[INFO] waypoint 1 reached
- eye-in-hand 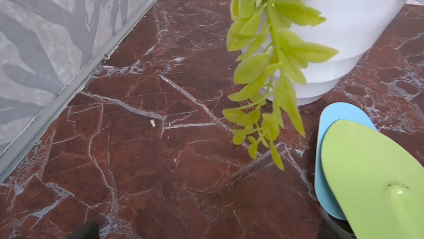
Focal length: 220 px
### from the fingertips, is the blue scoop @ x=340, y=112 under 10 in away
Yep.

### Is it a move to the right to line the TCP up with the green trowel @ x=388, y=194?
Yep.

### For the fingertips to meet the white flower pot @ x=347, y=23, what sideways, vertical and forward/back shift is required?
Right: 3.4 in, up: 2.8 in, forward: 3.0 in.

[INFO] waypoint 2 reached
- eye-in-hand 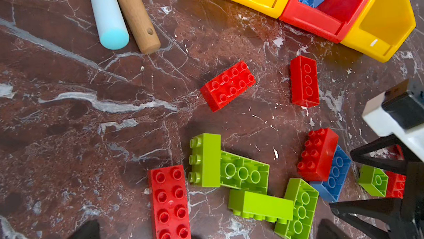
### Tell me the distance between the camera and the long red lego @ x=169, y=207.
8.0 in.

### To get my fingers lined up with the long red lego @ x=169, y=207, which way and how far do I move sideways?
Left: 1.3 in.

